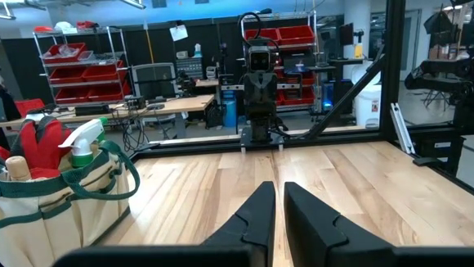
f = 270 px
* **claw alignment to the gardening bag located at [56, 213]:** 10 inches left, 5 inches down
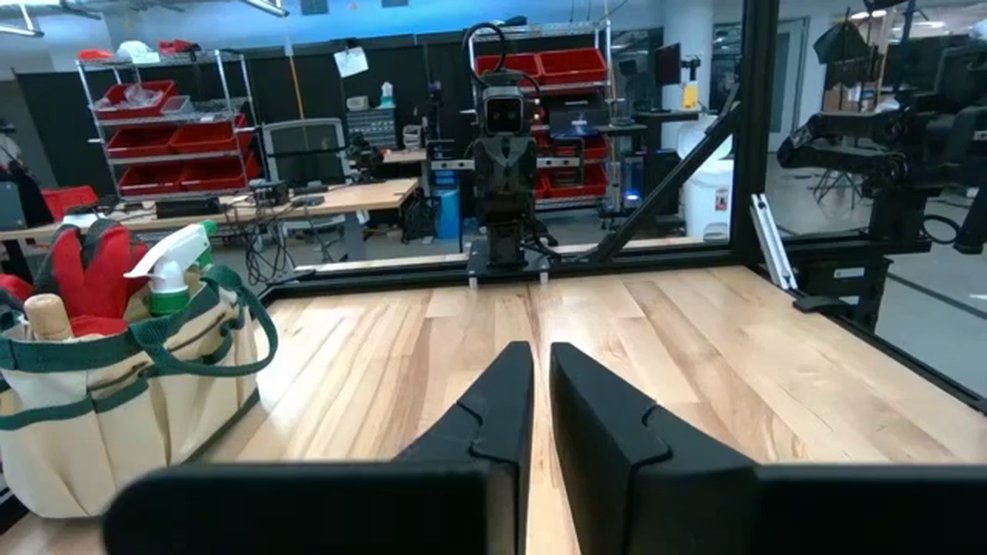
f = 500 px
* **claw alignment to the gardening bag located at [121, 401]:** 10 inches left, 5 inches down
